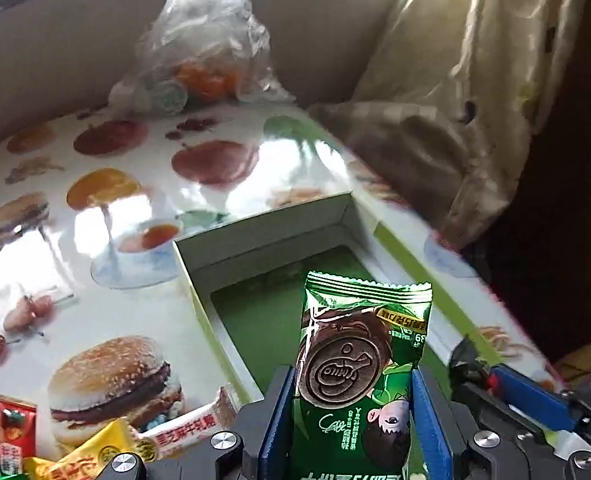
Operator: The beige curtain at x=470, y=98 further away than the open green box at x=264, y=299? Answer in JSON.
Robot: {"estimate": true}
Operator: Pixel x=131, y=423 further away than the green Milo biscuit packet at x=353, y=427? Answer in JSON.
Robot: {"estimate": true}
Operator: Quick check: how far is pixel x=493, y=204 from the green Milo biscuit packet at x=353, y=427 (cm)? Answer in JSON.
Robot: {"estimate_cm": 58.2}
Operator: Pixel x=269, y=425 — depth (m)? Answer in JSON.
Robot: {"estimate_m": 0.081}
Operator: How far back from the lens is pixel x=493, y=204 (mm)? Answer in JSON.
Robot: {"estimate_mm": 548}
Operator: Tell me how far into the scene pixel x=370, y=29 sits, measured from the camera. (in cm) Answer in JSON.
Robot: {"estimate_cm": 59.2}
